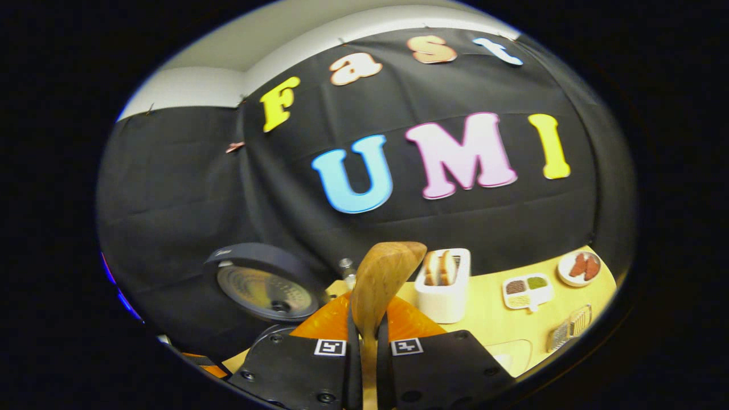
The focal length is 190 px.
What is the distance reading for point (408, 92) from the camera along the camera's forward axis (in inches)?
21.27

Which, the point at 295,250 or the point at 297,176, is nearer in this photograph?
the point at 297,176

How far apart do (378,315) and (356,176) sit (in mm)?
652

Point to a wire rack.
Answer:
(572,323)

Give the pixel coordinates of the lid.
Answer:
(265, 285)

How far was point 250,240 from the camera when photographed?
3.324 feet

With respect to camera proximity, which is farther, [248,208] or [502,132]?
[248,208]

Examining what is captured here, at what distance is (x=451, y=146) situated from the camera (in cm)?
55.4

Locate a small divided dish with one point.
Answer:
(527, 290)

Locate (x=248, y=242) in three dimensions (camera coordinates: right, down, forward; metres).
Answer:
(-0.757, 0.240, 0.986)

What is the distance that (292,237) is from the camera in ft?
3.303

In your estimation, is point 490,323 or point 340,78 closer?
point 490,323

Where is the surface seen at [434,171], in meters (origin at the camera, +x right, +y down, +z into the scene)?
(0.245, -0.150, 0.592)

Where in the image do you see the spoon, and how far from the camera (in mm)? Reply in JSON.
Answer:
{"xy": [380, 282], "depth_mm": 85}

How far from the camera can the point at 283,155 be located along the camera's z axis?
0.877 metres

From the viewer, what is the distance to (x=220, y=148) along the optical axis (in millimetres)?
888

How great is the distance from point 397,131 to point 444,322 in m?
0.708

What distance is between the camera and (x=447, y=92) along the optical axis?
499mm

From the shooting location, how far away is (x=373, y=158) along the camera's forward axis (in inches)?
25.19

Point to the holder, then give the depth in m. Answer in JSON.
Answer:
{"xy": [444, 290], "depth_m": 0.353}

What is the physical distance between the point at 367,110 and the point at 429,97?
24.8 cm

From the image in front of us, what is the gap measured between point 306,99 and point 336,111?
0.251 m
